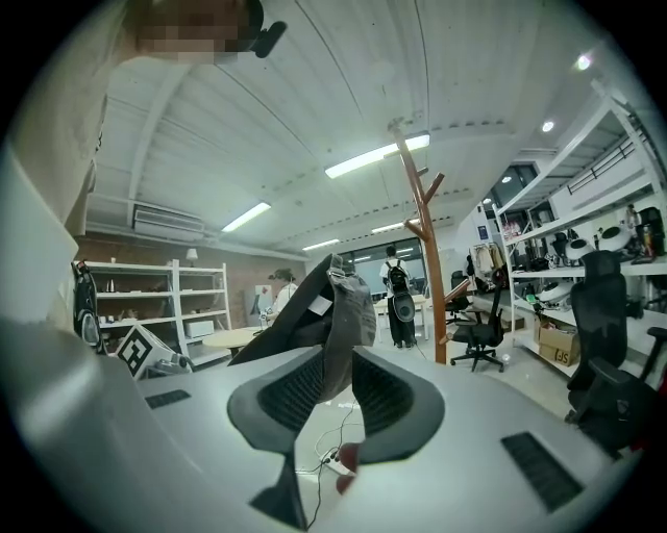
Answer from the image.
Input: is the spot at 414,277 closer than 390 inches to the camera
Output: yes
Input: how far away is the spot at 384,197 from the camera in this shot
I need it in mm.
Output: roughly 3013 millimetres
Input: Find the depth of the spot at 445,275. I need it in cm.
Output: roughly 423.7 centimetres
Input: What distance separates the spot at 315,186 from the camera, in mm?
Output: roughly 2434 millimetres
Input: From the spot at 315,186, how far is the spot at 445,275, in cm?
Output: roughly 433.7 centimetres
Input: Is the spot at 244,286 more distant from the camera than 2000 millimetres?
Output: yes
